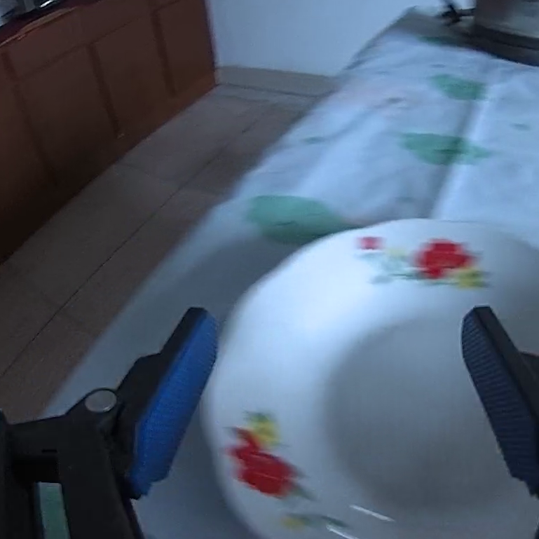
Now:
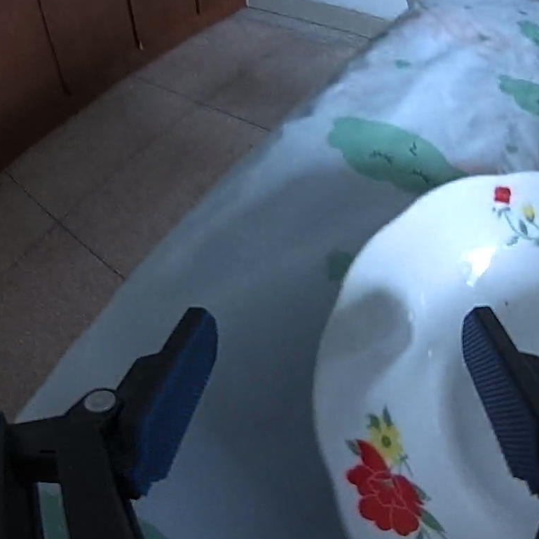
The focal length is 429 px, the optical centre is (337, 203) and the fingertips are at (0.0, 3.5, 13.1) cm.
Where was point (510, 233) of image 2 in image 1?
[378, 273]
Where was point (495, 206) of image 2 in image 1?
[363, 253]
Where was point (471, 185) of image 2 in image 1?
[340, 239]
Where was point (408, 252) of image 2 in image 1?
[283, 298]
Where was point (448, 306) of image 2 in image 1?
[323, 337]
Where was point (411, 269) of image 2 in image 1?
[285, 311]
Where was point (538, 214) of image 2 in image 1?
[406, 254]
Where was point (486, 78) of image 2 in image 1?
[389, 139]
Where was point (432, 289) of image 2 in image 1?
[306, 325]
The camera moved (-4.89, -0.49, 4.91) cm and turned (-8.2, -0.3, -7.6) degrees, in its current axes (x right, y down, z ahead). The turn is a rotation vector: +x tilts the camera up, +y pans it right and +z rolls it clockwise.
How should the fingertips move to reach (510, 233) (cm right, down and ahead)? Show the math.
In image 1: (378, 273)
Lens distortion: too large to triangulate
Depth by eye ≈ 15.8 cm
Right of the camera ≈ 6.8 cm
Down from the camera ≈ 1.2 cm
Offset = (right, down, depth) - fingertips = (6.8, 1.2, 15.8) - (0.0, 3.5, 13.1) = (6.8, -2.3, 2.7) cm
Would the fingertips close on that exact spot? no
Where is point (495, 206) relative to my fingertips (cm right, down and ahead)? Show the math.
In image 1: (363, 253)
Lens distortion: small
Corrected for the turn = (363, 253) rotated by (8.2, 0.3, 7.6) degrees = (362, 195)
Disparity in x = 362 - 495 = -133 px
Pixels from centre = 362 - 337 = 25 px
Depth = (focal length * move right - pixels from centre * move ahead) / disparity = (429 * (-4.89) - 25 * 4.91) / (-133) = (-2097.81 - 122.75) / (-133) = -2220.56 / (-133) = 16.7 cm
Right of the camera ≈ 6.5 cm
Down from the camera ≈ 0.1 cm
Offset = (right, down, depth) - fingertips = (6.5, 0.1, 16.7) - (0.0, 3.5, 13.1) = (6.5, -3.4, 3.6) cm
Would the fingertips close on that exact spot? no
